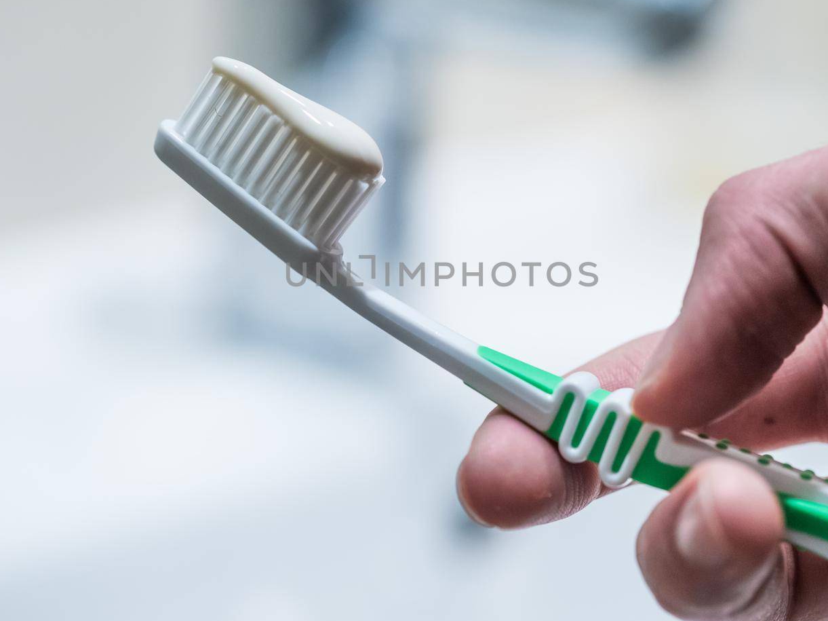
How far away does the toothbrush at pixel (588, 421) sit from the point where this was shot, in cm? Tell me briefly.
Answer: Around 18.4 cm.
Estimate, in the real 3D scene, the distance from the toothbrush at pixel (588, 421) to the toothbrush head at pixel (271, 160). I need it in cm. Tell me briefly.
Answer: Around 6.3 cm.
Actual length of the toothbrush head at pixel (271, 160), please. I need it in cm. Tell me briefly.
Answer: 3.1 cm.
